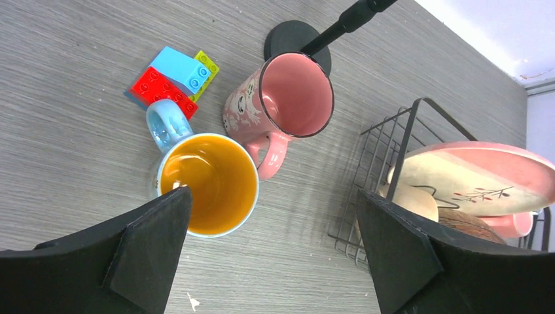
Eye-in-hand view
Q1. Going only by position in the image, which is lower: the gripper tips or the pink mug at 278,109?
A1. The gripper tips

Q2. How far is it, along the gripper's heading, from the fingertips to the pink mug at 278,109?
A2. 21.2cm

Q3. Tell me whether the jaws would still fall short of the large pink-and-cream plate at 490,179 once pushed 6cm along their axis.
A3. Yep

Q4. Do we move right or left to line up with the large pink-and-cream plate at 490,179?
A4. Right

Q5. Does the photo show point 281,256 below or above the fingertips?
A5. Below

